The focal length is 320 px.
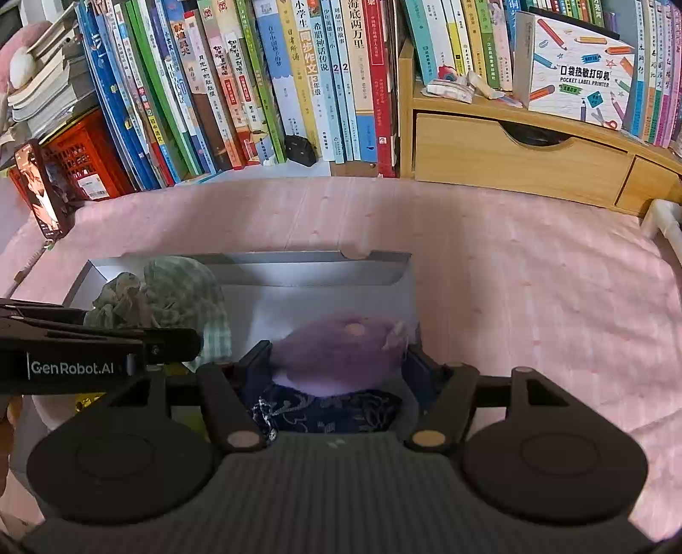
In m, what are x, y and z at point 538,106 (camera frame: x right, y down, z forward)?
(0.181, -0.150, 0.217)

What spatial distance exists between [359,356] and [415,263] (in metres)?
0.132

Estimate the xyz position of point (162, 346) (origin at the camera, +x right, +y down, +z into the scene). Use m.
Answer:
(-0.089, 0.038, 0.141)

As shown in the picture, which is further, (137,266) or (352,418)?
(137,266)

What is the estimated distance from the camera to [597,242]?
0.223 metres

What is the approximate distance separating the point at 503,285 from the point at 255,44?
32.3 cm

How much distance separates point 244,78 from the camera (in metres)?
0.285

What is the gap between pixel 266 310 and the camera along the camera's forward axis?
0.717ft

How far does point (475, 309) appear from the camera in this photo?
20.4 cm

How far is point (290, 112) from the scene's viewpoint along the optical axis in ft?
1.064

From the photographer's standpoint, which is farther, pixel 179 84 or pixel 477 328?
pixel 179 84

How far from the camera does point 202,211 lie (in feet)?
1.041

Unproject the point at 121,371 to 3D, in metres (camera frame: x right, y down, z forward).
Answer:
(-0.084, 0.039, 0.098)

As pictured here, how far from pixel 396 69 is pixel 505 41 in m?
0.126

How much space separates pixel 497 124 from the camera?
231 mm

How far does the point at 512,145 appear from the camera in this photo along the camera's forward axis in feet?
0.786

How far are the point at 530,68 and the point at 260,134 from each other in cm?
29.4

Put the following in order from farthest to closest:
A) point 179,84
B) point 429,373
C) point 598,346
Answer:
point 179,84 > point 598,346 > point 429,373

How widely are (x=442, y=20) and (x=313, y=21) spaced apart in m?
0.122

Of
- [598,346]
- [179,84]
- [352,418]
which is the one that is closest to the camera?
[352,418]

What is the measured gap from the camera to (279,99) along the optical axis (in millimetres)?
312

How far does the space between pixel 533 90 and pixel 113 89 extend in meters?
0.443

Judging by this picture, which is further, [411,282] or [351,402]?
[411,282]
